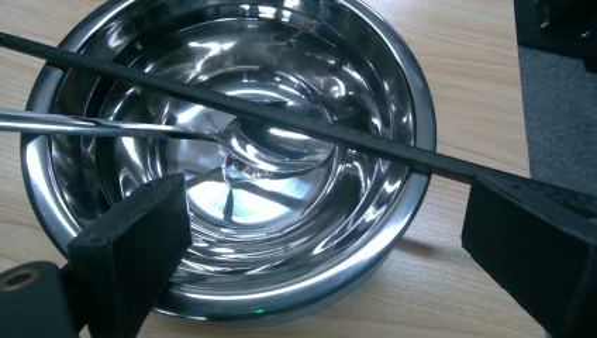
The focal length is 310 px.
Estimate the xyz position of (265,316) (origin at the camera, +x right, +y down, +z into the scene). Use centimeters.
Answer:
(-0.9, 4.1, 8.5)

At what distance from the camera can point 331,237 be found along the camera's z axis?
113 millimetres

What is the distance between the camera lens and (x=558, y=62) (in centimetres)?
104.6

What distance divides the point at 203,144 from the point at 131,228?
0.271ft

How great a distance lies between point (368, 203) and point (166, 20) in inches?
4.45

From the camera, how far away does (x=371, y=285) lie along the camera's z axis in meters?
0.133

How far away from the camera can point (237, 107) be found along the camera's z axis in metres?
0.093

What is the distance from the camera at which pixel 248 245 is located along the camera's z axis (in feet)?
0.407

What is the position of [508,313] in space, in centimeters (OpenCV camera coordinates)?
(9.2, 6.3, 13.2)

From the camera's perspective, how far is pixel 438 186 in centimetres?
15.3

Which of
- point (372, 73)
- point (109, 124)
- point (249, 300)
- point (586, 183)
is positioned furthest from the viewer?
point (586, 183)

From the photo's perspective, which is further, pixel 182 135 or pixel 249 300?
pixel 182 135

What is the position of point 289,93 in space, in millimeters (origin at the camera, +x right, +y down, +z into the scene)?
(-4, -37, 151)

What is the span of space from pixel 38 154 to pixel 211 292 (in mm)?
68

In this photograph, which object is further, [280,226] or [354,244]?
[280,226]

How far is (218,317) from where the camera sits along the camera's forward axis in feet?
0.274

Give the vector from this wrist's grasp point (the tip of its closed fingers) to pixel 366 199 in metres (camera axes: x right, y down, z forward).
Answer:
(0.017, 0.005, 0.001)

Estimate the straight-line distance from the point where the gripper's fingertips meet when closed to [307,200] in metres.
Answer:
0.026

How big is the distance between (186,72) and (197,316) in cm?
10.7

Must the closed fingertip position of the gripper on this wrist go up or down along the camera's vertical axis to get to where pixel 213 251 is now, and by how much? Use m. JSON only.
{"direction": "down", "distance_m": 0.025}

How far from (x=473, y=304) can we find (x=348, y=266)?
83 mm

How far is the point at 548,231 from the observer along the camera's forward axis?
63 mm

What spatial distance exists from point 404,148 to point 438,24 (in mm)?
142

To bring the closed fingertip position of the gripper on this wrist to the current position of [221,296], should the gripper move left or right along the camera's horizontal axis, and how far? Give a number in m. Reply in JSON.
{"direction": "left", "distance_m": 0.030}

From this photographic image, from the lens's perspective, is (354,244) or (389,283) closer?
(354,244)

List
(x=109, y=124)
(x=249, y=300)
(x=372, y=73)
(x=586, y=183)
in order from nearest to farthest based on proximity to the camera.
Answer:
(x=249, y=300)
(x=109, y=124)
(x=372, y=73)
(x=586, y=183)

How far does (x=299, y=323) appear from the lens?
0.414 ft
